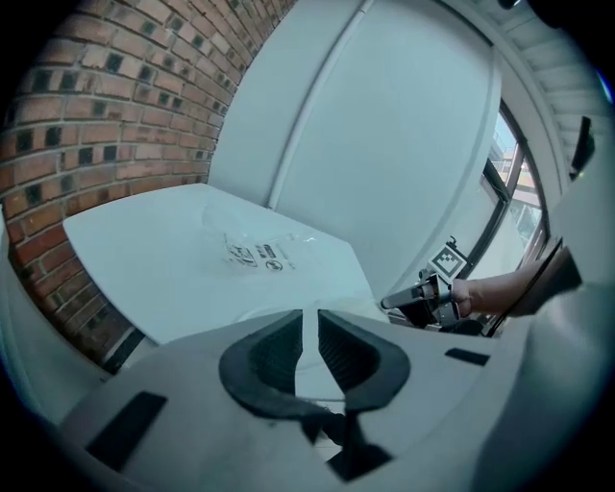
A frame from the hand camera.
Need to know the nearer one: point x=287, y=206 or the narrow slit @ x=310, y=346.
narrow slit @ x=310, y=346
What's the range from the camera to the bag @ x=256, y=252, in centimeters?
34.1
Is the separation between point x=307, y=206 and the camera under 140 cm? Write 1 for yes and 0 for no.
1
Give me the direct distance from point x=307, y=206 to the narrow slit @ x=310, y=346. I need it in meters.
0.616
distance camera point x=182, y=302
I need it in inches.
6.3
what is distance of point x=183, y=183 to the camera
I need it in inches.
20.4
